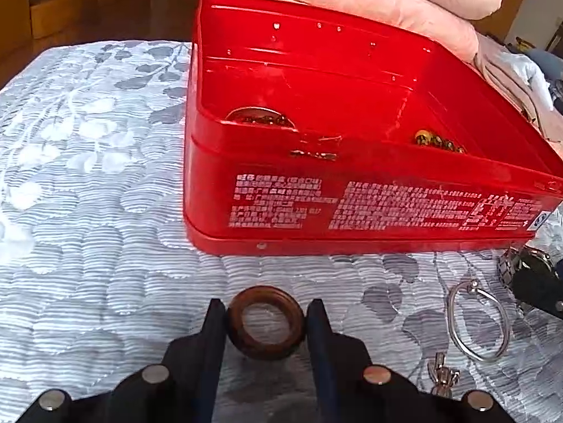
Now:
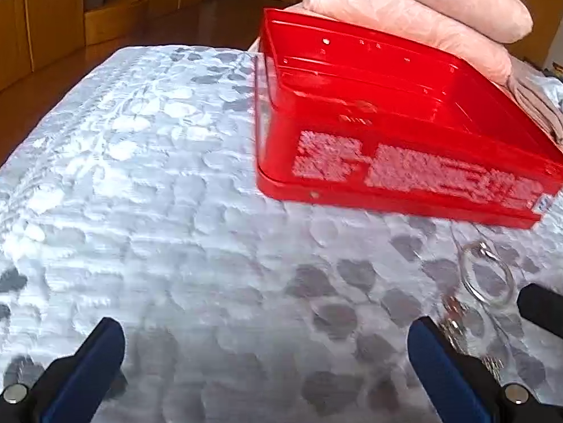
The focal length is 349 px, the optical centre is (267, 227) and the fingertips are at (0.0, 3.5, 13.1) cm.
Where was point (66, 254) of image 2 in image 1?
out of view
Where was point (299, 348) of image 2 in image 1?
out of view
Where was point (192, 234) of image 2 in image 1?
[105, 319]
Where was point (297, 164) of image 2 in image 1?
[235, 214]
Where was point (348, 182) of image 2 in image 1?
[305, 228]
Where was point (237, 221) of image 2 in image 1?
[161, 294]
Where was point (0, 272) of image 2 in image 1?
out of view
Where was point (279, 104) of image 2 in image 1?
[202, 140]
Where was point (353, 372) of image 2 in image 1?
out of view
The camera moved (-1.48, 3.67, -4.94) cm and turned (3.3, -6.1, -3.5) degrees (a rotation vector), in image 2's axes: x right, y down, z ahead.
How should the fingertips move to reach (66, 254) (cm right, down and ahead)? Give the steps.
Same point in image 1: out of view, so can't triangulate
Depth: about 15.4 cm
Right of the camera: about -10.1 cm
Down from the camera: about 1.4 cm
From the fingertips = (right, down, depth) - fingertips = (-10.1, 1.4, 15.4) - (0.0, 3.5, 13.1) = (-10.1, -2.1, 2.3) cm
Would closing now pinch that exact spot? no
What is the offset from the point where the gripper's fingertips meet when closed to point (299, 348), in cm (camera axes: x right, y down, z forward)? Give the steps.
Same point in image 1: out of view, so can't triangulate
Depth: about 14.4 cm
Right of the camera: about 1.4 cm
Down from the camera: about 5.2 cm
From the fingertips = (right, down, depth) - fingertips = (1.4, 5.2, 14.4) - (0.0, 3.5, 13.1) = (1.4, 1.7, 1.3) cm
Would closing now pinch that exact spot? no
